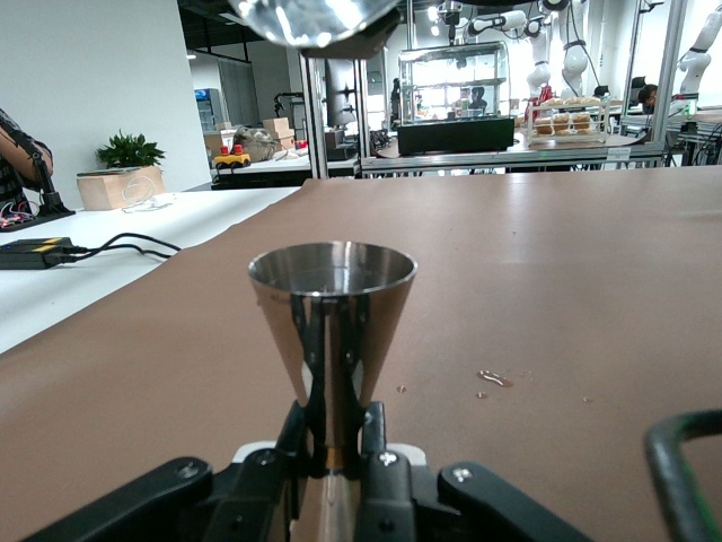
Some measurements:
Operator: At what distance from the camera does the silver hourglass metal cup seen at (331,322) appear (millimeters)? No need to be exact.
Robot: approximately 102 mm
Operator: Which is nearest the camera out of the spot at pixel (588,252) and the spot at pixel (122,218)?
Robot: the spot at pixel (588,252)
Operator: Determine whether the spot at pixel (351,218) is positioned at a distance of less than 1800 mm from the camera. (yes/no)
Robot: yes
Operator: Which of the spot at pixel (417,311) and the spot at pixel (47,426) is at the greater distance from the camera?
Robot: the spot at pixel (417,311)
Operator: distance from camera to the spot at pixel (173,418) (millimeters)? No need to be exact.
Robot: approximately 315 mm
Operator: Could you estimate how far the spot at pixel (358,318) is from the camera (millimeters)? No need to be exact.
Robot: approximately 103 mm
